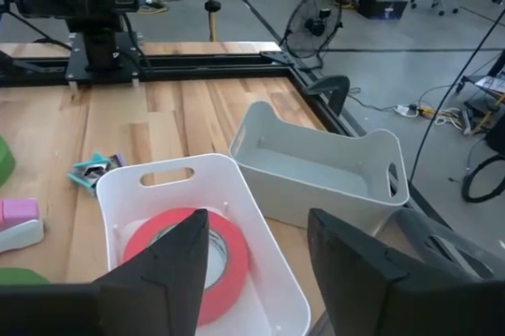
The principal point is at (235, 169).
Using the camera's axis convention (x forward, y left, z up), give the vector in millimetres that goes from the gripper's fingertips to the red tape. [162, 21, -94]
